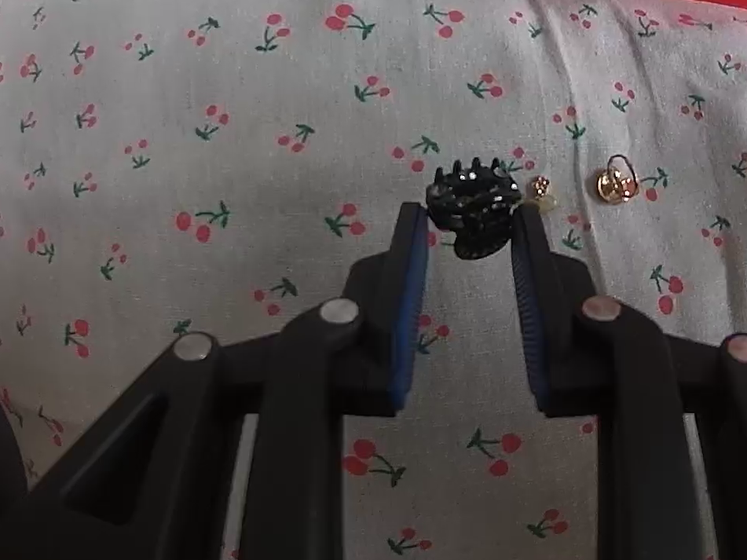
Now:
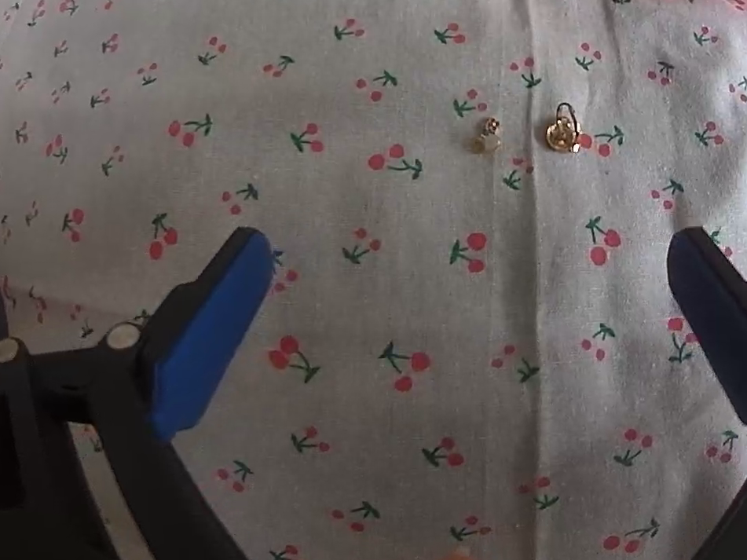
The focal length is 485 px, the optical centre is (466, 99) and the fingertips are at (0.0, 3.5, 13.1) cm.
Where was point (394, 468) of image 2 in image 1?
[502, 548]
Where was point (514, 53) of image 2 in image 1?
[555, 102]
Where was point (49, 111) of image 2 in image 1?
[25, 199]
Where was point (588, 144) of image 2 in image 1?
[636, 190]
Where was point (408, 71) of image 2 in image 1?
[448, 134]
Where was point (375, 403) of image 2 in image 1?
[472, 491]
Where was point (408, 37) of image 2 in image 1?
[440, 93]
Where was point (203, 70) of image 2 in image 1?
[205, 146]
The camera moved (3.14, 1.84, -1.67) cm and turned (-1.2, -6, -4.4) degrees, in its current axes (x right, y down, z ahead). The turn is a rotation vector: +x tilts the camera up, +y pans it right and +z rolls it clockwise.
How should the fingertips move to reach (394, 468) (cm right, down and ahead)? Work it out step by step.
Match in image 1: (502, 548)
Lens distortion: too large to triangulate
Estimated depth: about 11.2 cm
Right of the camera: about -2.1 cm
Down from the camera: about 11.0 cm
Offset = (right, down, depth) - fingertips = (-2.1, 11.0, 11.2) - (0.0, 3.5, 13.1) = (-2.1, 7.5, -1.9) cm
If I closed now, would that point be between the fingertips? no
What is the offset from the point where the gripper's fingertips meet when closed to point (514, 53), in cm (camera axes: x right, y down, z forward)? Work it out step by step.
Match in image 1: (555, 102)
Lens distortion: small
Without the rotation = (555, 102) rotated by (1.2, 6, 4.4) degrees = (609, 101)
Disparity in x = 609 - 514 = 95 px
Pixels from centre = 609 - 466 = 143 px
Depth = (focal length * move right - pixels from centre * move ahead) / disparity = (485 * 3.14 - 143 * (-1.67)) / 95 = (1522.9 - (-238.81)) / 95 = 1761.71 / 95 = 18.5 cm
Right of the camera = (x - centre x) * depth / focal length = (514 - 466) * 18.5 / 485 = 1.8 cm
Down from the camera = (y - centre y) * depth / focal length = (53 - 99) * 18.5 / 485 = -1.8 cm
Offset = (right, down, depth) - fingertips = (1.8, -1.8, 18.5) - (0.0, 3.5, 13.1) = (1.8, -5.3, 5.4) cm
If I closed now, would that point be between the fingertips? no
